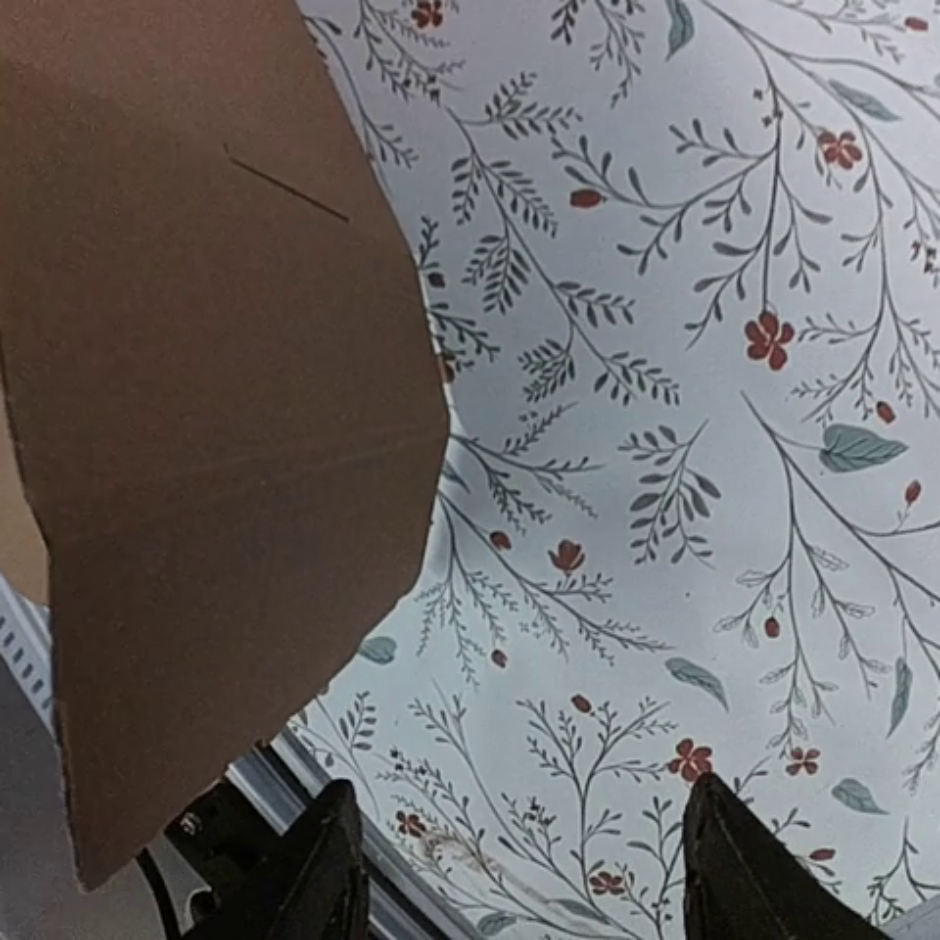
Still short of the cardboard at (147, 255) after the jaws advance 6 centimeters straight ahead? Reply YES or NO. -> NO
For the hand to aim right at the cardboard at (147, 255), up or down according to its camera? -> up
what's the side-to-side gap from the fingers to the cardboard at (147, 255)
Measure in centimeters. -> left 5.5 centimeters
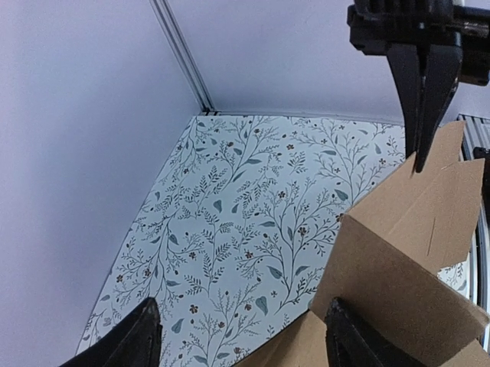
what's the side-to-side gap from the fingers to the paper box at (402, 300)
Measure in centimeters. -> right 5.3 centimeters
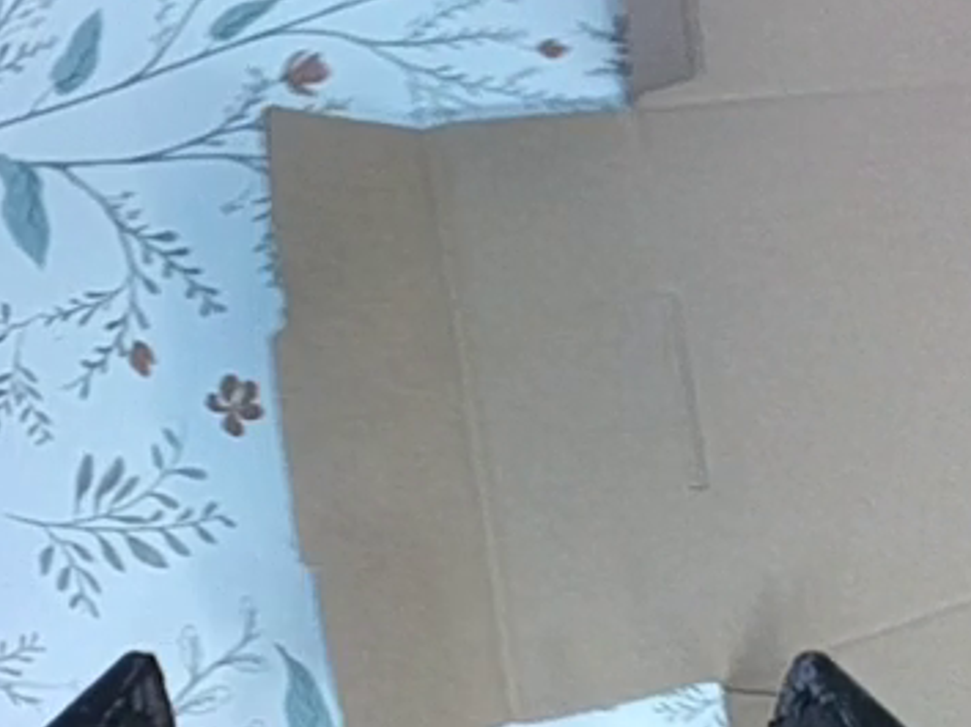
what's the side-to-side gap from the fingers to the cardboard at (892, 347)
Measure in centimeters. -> right 13.8 centimeters
